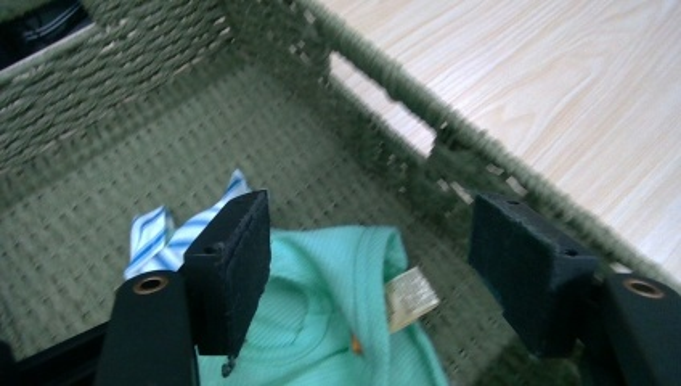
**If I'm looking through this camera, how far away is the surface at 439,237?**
The camera sees the surface at 439,237 at a depth of 23.7 centimetres.

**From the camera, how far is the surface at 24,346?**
In this image, the depth of the surface at 24,346 is roughly 22.0 centimetres.

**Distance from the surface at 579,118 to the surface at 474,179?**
Measured in 3D, the distance from the surface at 474,179 to the surface at 579,118 is 19.0 centimetres.

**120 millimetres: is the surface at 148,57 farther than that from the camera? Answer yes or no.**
yes

